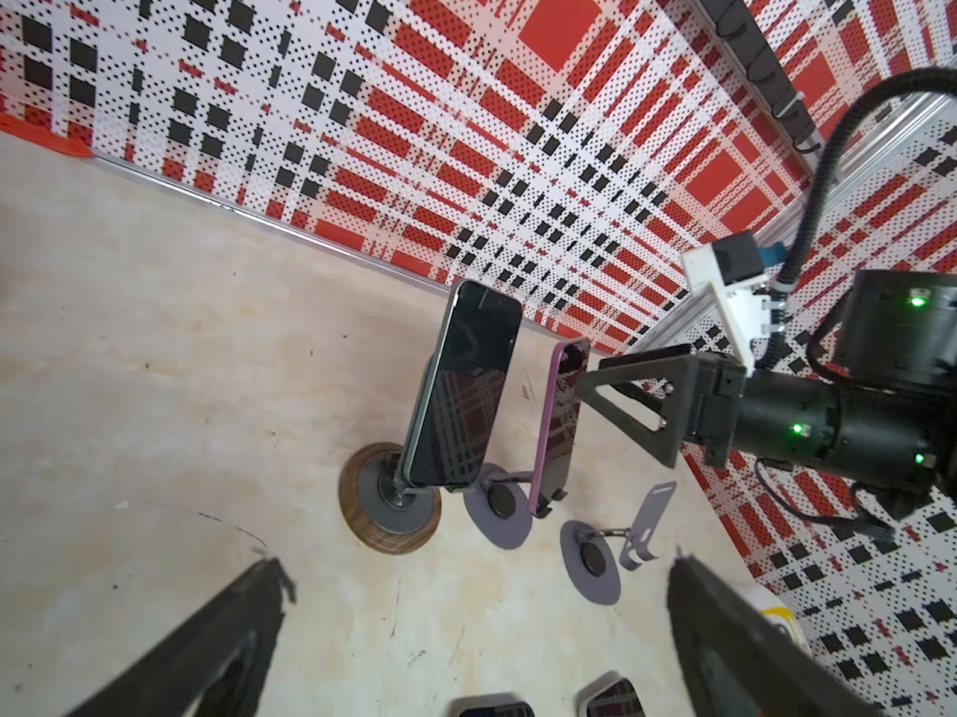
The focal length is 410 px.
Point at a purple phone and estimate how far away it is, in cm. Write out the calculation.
Pixel: (569, 357)
Opposite edges: (542, 517), (572, 340)
Size in the image = √((572 - 542)² + (517 - 340)²) = 180 px
Actual size ≈ 14.9 cm
Depth = focal length × actual size / size in the image = 410 × 14.9 / 180 = 33.9 cm
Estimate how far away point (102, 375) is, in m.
0.283
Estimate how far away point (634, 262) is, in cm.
75.6
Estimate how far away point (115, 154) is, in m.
0.439
